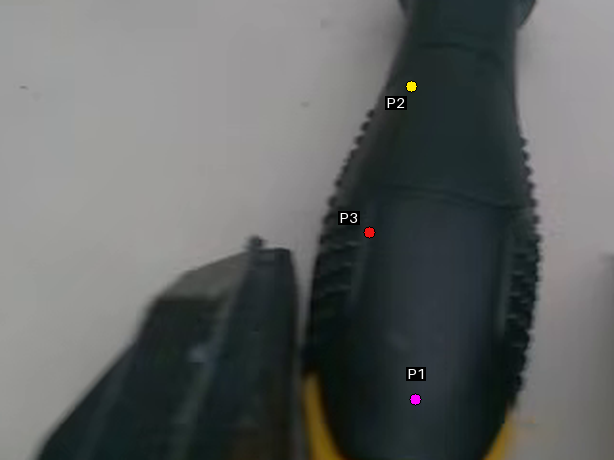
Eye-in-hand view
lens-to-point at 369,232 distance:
82 mm
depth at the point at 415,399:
75 mm
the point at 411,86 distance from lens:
93 mm
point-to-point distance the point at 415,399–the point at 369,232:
19 mm
